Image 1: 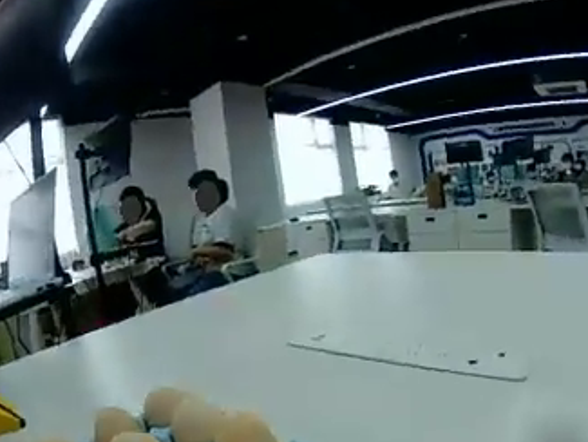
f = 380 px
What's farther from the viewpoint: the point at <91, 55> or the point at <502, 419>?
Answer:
the point at <91, 55>
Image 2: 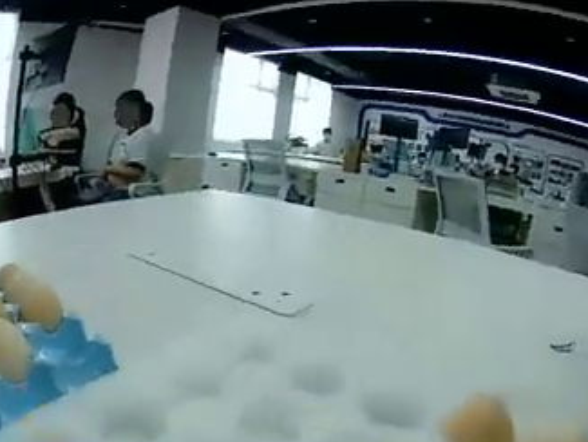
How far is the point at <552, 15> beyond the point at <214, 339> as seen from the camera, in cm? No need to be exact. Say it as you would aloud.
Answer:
two hundred thirty-three centimetres
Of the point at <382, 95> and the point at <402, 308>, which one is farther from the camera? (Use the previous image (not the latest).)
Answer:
the point at <382, 95>
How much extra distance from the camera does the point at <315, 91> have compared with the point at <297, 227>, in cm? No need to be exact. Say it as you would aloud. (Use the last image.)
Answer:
four hundred eighty centimetres
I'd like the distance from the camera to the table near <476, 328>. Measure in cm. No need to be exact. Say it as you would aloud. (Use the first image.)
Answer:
thirty-nine centimetres
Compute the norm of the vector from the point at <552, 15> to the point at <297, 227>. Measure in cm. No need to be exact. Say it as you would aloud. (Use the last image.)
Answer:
three hundred fifty-six centimetres
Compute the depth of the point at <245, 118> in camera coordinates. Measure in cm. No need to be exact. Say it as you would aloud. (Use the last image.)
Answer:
five hundred thirty-nine centimetres
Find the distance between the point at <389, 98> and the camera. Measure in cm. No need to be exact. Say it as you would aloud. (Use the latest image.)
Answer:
five hundred sixty-four centimetres
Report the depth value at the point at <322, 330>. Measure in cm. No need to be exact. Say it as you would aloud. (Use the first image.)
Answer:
forty-eight centimetres
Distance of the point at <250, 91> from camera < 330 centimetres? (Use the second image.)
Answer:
no
